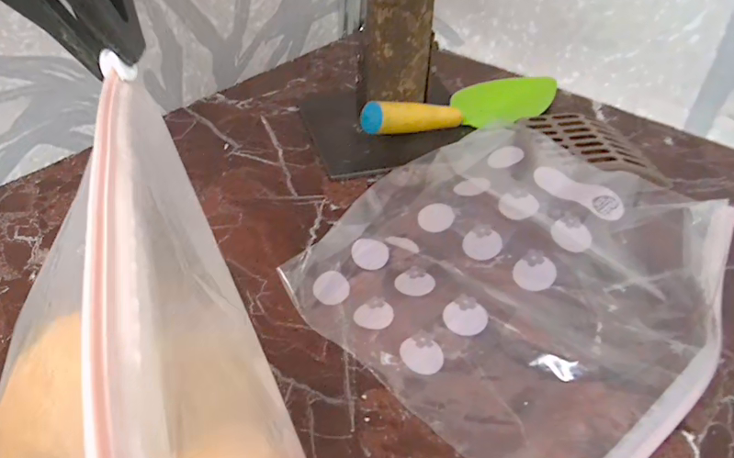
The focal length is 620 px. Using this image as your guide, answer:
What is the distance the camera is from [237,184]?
543mm

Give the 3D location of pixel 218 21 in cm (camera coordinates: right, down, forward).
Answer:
(-17.5, -22.5, 71.8)

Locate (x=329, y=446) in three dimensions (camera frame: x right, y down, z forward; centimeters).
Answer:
(-2.3, 11.4, 35.1)

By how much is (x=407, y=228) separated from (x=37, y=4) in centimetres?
32.4

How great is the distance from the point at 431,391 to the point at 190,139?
1.127 feet

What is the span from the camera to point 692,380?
387mm

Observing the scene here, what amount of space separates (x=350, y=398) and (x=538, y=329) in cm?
12.2

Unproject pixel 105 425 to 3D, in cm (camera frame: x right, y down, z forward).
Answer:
(-3.6, 2.6, 8.0)

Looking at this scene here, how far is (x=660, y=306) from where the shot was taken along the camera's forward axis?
44.1 centimetres

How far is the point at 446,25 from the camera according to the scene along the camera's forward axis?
0.789 metres

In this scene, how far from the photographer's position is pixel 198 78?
0.730 m

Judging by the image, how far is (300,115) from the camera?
63.6 cm

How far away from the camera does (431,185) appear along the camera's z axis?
51.2cm

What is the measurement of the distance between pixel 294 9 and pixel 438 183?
38.5 centimetres

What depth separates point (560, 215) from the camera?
0.492 metres

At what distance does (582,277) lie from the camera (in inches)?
18.06

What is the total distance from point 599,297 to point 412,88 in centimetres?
23.1

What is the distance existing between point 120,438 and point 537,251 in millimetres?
420
